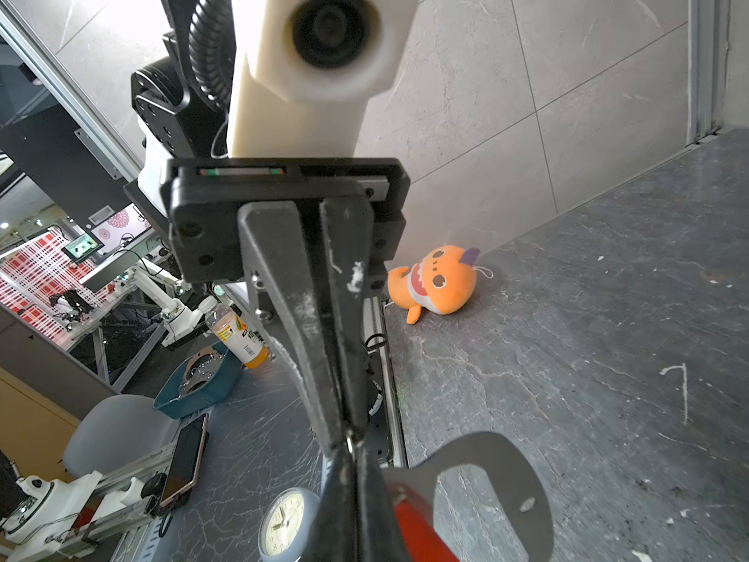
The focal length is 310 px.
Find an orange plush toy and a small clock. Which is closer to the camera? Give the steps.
Orange plush toy: pixel (435, 287), depth ≈ 54.7 cm
Small clock: pixel (291, 512), depth ≈ 40.1 cm
Compare the depths: 40.1 < 54.7
Closer to the camera: small clock
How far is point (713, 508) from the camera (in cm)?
26.2
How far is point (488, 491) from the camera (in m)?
0.349
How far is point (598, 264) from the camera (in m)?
0.496
